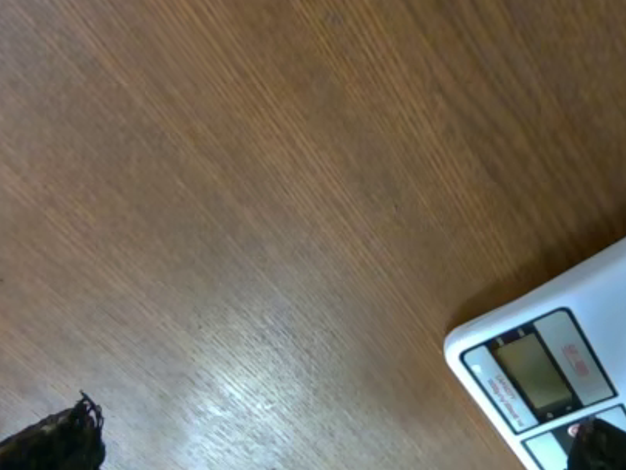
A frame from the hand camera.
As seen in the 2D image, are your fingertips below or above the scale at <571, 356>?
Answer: below
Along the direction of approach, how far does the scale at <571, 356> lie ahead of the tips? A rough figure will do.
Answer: 13 centimetres
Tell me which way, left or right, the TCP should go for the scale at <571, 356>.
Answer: right
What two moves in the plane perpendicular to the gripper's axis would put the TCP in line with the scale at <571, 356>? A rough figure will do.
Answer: right: 11 centimetres, down: 7 centimetres
